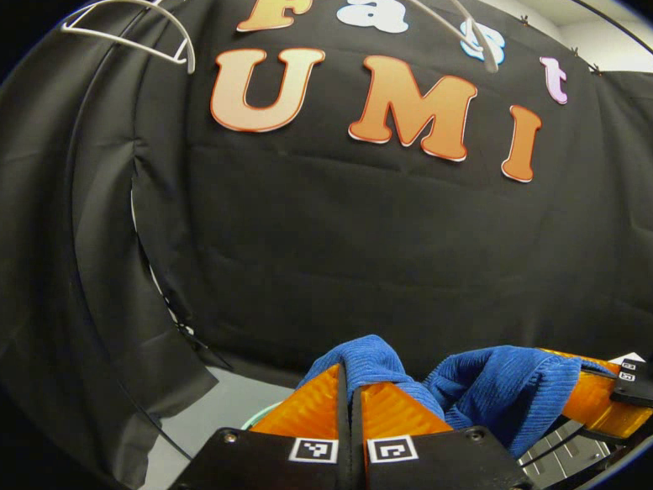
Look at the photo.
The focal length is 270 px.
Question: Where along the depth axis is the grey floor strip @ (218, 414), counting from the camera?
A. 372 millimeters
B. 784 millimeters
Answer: B

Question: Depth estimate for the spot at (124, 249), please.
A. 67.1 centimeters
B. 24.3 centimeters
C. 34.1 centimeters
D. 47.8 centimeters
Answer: A

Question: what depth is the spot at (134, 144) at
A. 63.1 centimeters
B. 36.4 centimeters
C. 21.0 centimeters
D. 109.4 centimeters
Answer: A

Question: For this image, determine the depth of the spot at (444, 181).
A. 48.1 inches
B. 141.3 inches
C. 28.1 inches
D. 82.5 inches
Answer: C

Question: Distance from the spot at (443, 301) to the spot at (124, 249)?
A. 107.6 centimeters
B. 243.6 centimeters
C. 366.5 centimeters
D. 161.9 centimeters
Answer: A

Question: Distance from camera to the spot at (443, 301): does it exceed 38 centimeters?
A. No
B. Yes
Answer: B

